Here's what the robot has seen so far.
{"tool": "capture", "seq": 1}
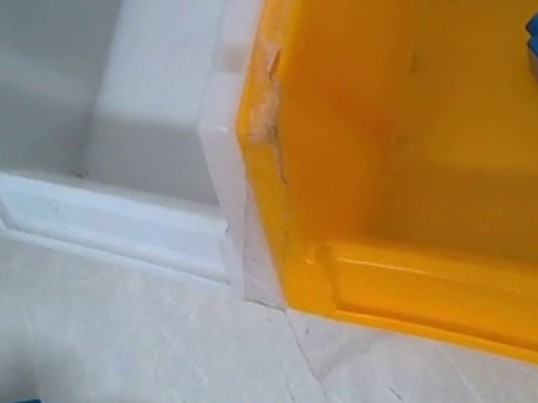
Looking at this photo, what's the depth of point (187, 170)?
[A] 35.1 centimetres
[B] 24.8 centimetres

B

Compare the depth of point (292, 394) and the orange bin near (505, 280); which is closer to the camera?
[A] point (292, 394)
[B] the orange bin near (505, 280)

B

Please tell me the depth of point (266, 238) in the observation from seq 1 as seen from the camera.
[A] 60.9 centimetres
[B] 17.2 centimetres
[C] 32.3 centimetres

B

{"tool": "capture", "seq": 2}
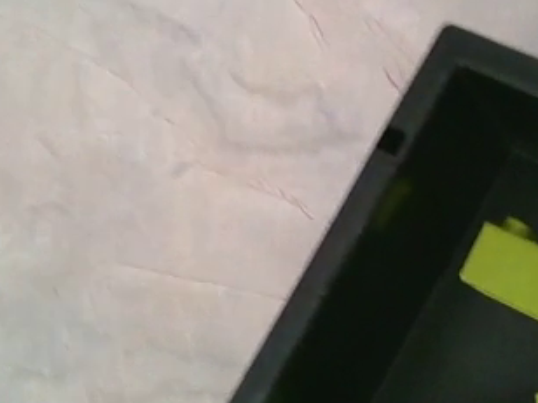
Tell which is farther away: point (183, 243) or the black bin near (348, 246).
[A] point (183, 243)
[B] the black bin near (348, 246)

A

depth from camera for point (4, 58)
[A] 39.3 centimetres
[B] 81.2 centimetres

A

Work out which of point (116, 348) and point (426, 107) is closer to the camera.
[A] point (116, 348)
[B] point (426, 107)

B

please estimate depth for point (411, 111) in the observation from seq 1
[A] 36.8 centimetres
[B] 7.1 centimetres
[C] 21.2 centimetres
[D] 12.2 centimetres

C

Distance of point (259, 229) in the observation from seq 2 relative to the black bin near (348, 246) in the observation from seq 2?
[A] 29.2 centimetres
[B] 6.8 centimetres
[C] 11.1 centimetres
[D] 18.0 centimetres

C

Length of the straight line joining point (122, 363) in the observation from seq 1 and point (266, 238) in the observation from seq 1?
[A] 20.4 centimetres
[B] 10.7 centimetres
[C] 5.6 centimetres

B

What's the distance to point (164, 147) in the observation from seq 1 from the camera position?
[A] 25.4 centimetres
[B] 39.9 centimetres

A

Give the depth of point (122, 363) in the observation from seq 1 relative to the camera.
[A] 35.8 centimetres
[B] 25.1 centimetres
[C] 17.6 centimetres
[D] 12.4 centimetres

B

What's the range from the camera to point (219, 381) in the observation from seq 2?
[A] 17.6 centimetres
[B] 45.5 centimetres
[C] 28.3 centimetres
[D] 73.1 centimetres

C

